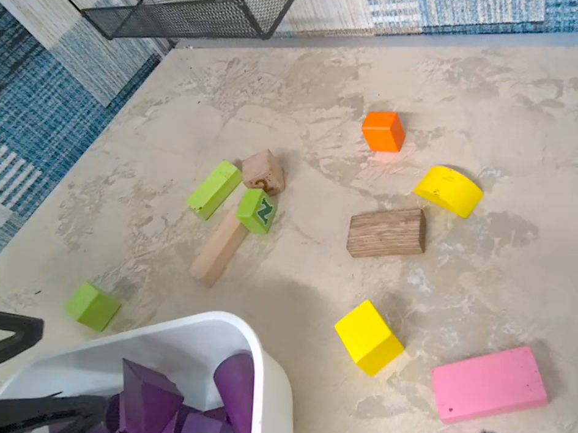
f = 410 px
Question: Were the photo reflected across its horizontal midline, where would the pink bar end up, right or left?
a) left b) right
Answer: b) right

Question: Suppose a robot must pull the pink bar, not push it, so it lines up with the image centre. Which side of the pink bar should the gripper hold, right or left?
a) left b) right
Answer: a) left

